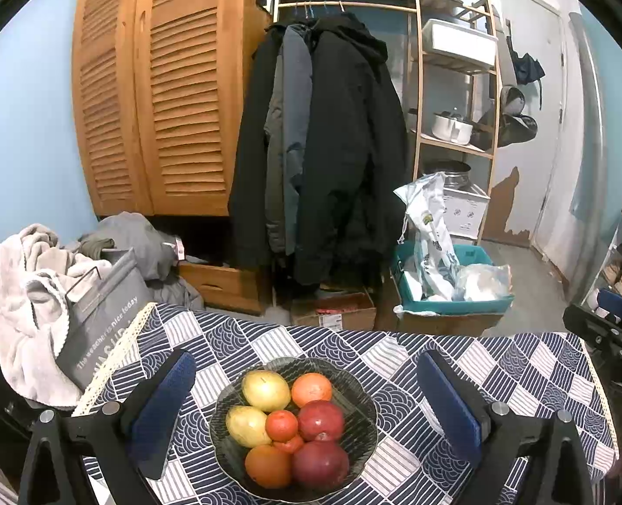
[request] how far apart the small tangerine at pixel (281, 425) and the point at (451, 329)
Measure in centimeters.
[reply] 57.4
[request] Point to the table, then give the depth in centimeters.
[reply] (525, 372), 39.9 cm
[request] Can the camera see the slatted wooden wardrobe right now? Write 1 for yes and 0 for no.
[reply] 1
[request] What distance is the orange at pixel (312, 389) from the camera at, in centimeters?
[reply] 36.6
